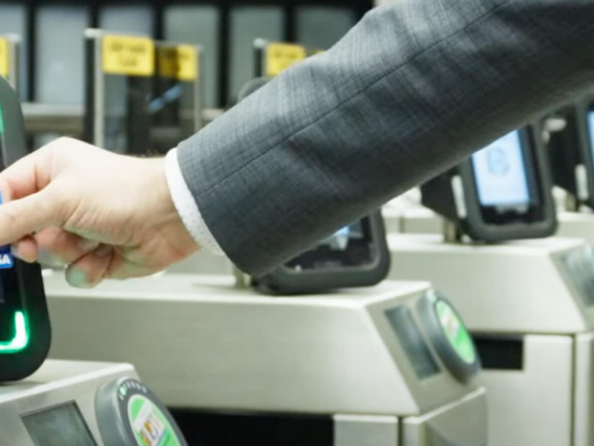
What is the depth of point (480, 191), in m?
2.59
